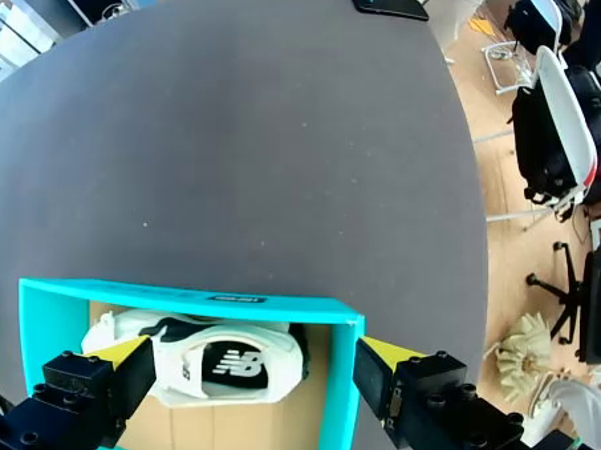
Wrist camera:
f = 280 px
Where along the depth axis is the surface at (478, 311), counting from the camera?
33 cm

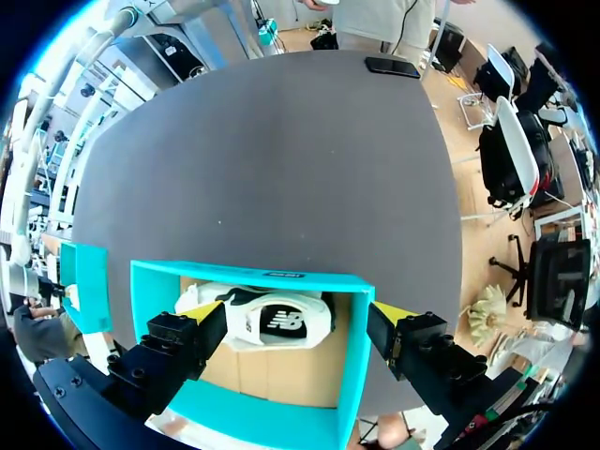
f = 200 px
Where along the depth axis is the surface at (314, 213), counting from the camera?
35 cm

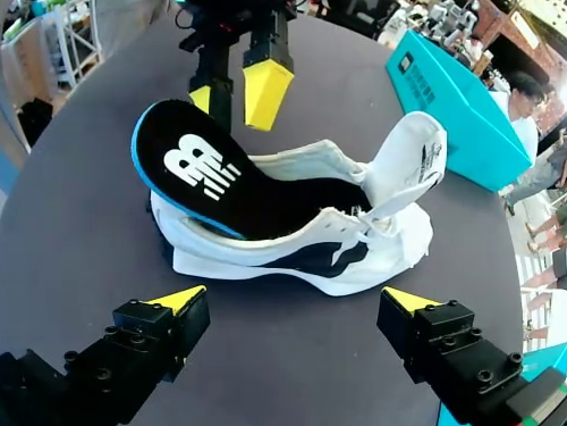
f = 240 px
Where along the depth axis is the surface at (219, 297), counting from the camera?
21 cm

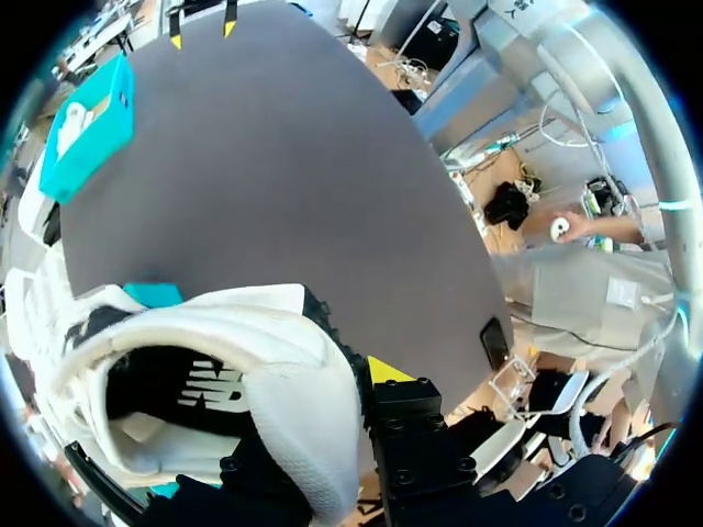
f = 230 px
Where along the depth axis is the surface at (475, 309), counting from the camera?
50 cm

